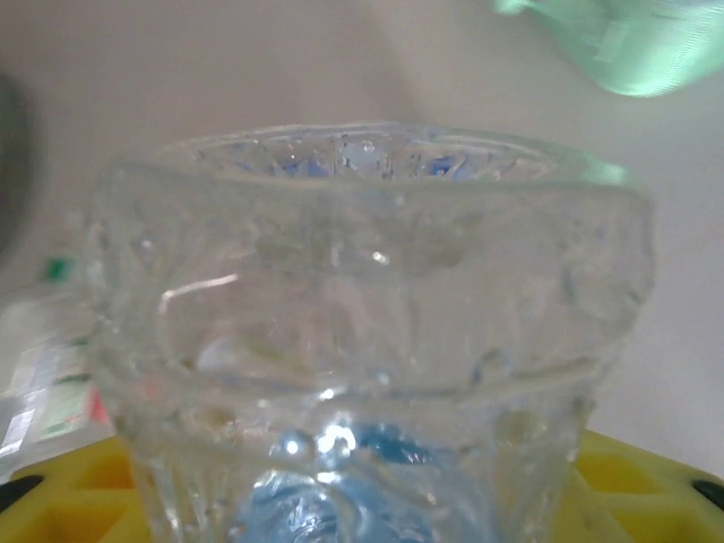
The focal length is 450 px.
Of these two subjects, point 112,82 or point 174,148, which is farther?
point 112,82

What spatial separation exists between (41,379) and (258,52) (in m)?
0.270

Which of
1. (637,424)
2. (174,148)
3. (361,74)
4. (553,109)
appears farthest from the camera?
(174,148)

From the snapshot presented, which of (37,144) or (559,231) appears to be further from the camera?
(37,144)

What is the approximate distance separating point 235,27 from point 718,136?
0.313m

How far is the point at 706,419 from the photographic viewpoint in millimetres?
216

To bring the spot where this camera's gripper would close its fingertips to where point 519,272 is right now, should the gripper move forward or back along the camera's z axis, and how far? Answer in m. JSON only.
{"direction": "forward", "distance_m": 0.152}

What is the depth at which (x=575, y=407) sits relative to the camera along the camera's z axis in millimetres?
232

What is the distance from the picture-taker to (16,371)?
30.1cm

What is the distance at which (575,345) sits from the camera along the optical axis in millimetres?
235

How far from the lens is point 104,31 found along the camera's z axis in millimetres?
367

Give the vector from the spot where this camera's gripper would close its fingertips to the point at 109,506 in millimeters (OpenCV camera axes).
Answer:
(-35, -2, -35)

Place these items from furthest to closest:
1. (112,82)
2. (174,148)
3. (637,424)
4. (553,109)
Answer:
1. (112,82)
2. (174,148)
3. (553,109)
4. (637,424)

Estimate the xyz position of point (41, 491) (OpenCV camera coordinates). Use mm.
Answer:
(-44, 30, 61)

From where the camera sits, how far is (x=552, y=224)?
243 millimetres

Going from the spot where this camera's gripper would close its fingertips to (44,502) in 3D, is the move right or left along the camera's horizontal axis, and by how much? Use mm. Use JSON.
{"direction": "left", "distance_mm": 43}

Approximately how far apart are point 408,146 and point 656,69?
0.131 metres

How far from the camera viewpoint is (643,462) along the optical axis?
0.069 metres

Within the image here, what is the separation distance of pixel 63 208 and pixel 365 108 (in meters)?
0.262

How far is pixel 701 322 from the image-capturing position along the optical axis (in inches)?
8.66

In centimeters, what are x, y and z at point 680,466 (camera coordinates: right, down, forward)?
(4.9, 3.0, 6.8)

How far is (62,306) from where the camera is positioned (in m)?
0.294

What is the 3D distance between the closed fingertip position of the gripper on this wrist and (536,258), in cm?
18.3

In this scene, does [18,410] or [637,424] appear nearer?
[637,424]

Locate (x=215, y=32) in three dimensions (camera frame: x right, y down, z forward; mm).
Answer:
(-108, -179, 330)

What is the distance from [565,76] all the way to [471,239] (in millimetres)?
108

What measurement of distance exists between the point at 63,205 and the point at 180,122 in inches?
4.91
